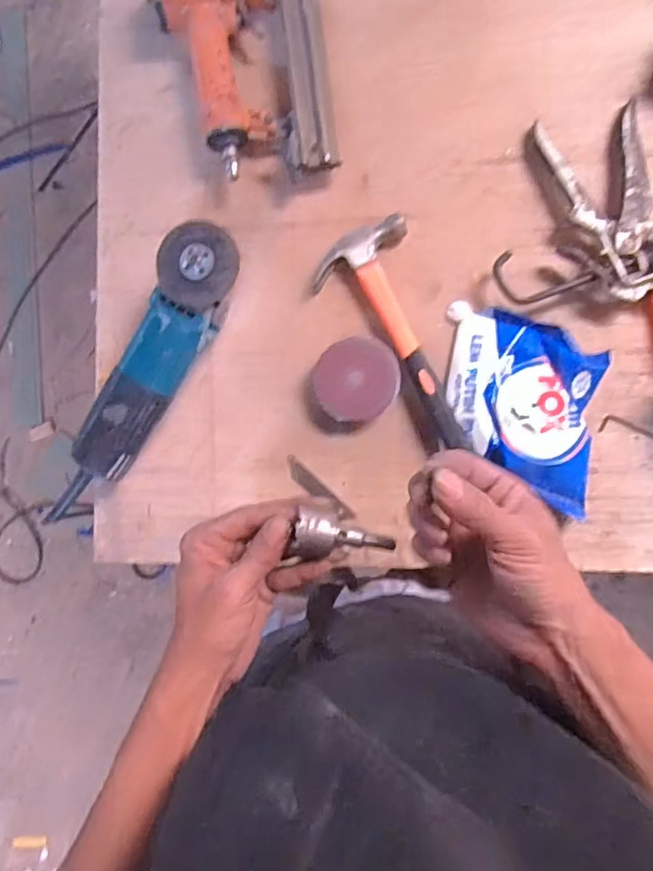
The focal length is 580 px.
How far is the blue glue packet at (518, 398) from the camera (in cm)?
55.0
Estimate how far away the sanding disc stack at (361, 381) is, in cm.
56.9
